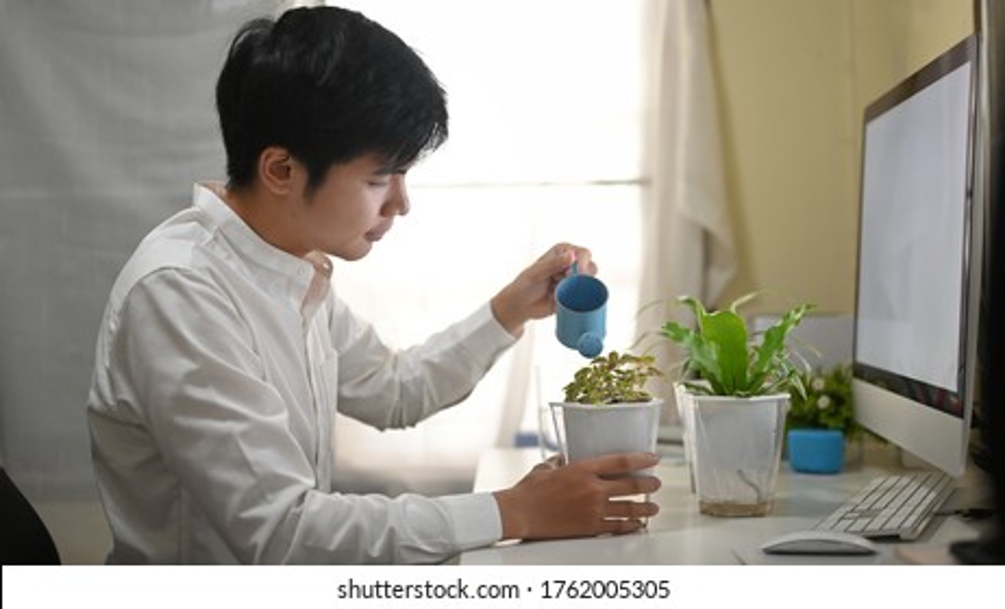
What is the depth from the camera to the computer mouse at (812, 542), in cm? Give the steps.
Edges: (762, 544), (875, 544)
Real size parallel to the image plane ~ 8.2 cm
Size in the image = 875 - 762 = 113 px
Focal length ~ 1150 px
Distance = focal length * real size / size in the image = 1150 * 8.2 / 113 = 83.5 cm
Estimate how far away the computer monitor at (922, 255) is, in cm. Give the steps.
Edges: (947, 49), (947, 474)
Real size parallel to the image plane ~ 37.5 cm
Size in the image = 474 - 49 = 425 px
Distance = focal length * real size / size in the image = 1150 * 37.5 / 425 = 101.5 cm
